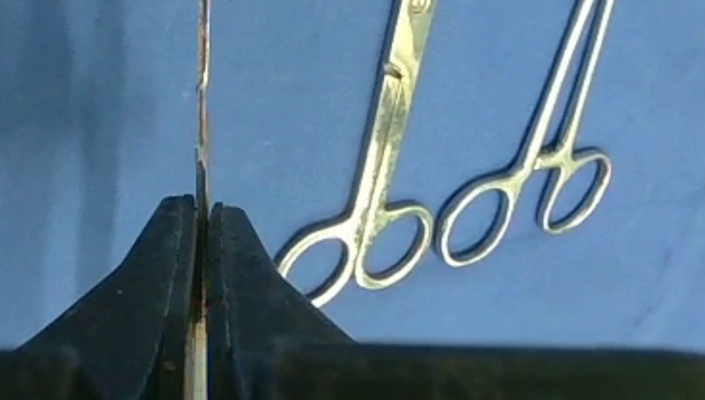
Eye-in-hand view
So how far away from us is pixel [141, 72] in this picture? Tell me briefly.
Relative to the camera, pixel [141, 72] sits at a depth of 0.157 m.

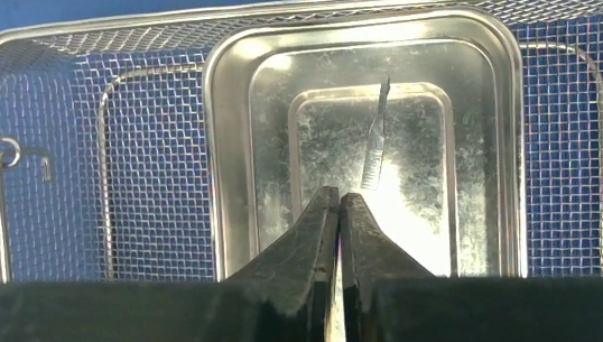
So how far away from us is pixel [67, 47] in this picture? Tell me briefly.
Relative to the camera, pixel [67, 47] sits at a depth of 0.297 m.

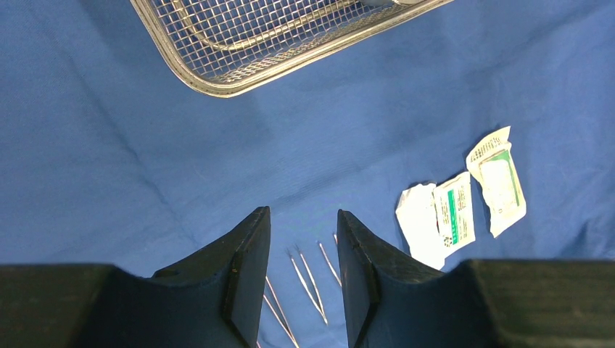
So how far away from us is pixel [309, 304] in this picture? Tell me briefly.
Relative to the camera, pixel [309, 304] sits at a depth of 0.297 m.

